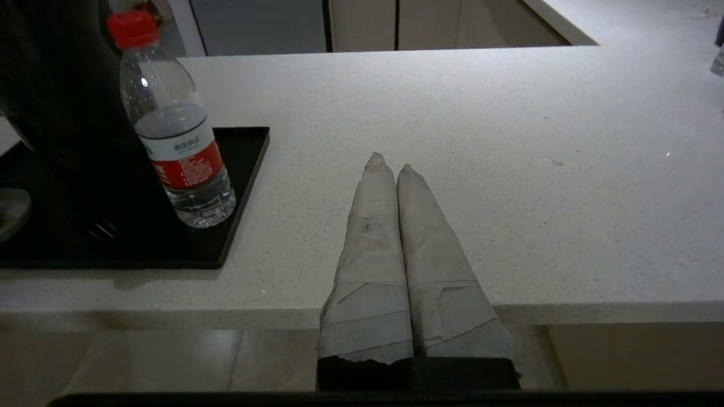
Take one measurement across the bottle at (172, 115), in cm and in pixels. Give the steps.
True size ~ 6.2 cm
Endpoints: (135, 131), (202, 103)
Size in pixels = sqrt((202 - 135)**2 + (131 - 103)**2) = 73 px
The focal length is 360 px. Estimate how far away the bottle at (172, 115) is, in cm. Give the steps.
Depth = focal length * true size / size in pixels = 360 * 6.2 / 73 = 30.6 cm
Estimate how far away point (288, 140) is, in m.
0.513
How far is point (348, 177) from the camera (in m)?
0.452
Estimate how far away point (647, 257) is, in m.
0.355
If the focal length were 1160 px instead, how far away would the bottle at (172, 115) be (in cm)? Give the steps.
Depth = focal length * true size / size in pixels = 1160 * 6.2 / 73 = 98.5 cm
